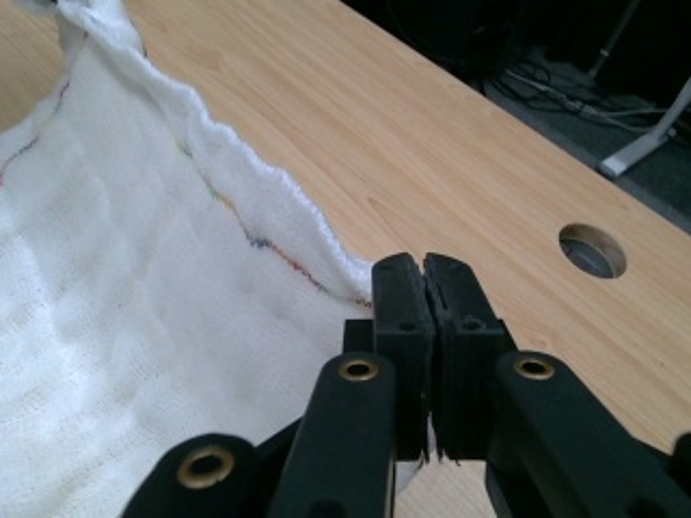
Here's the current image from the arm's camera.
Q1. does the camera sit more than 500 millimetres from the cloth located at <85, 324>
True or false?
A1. false

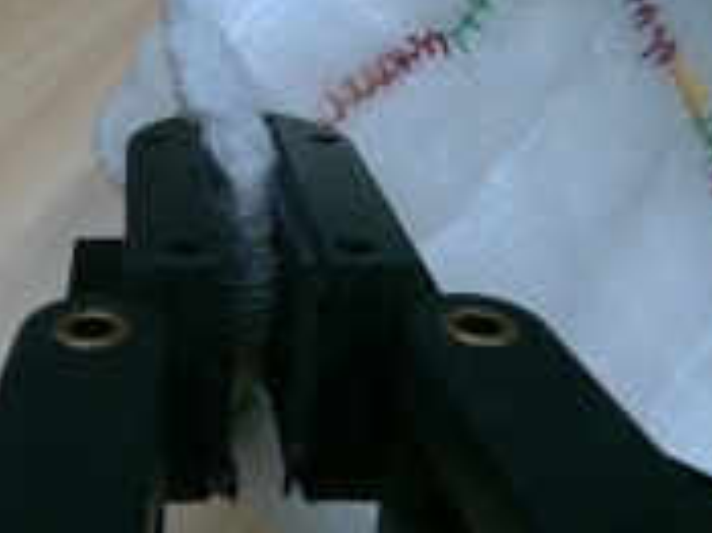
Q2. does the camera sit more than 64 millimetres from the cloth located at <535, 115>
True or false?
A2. true

